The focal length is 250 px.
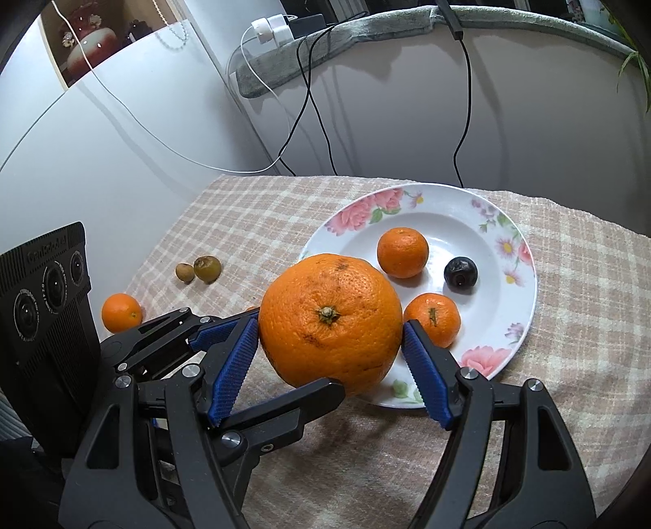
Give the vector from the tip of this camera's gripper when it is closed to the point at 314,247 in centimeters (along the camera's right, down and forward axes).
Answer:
(-1.2, -4.5, 8.1)

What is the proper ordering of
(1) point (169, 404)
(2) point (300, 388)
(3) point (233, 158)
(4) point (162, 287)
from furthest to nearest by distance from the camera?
(3) point (233, 158), (4) point (162, 287), (2) point (300, 388), (1) point (169, 404)

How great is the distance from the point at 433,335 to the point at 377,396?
4.6 centimetres

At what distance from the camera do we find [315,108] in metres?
0.424

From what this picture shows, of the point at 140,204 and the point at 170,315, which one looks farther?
the point at 140,204

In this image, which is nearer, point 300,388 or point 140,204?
point 300,388

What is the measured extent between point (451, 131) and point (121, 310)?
562mm

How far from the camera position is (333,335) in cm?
9.6

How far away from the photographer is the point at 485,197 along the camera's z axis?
8.50 inches

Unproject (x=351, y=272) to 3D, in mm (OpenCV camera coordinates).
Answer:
(11, 7, 112)

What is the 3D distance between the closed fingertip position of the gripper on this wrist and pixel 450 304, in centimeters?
7.2

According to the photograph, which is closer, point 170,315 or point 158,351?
point 158,351

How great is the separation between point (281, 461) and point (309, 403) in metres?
0.105

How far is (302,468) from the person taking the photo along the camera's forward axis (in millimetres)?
124

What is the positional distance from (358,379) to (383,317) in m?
0.029

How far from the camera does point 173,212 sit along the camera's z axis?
1.486 ft

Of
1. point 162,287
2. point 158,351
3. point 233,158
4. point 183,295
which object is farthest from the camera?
point 233,158

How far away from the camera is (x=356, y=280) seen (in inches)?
4.30

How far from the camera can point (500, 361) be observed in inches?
4.04

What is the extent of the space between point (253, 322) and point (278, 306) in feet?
0.052

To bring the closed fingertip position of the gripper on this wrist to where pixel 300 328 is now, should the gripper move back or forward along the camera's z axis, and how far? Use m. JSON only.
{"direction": "back", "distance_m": 0.029}

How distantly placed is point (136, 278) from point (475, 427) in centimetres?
51.6

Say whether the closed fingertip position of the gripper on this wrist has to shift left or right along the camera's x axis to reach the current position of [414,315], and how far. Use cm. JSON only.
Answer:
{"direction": "right", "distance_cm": 5.0}

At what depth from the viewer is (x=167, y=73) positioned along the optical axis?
0.332 meters

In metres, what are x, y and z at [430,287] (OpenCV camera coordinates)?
(0.077, 0.023, 0.177)

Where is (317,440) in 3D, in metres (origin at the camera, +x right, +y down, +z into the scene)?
(-0.007, 0.122, 0.134)

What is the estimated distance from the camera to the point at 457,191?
0.187 meters
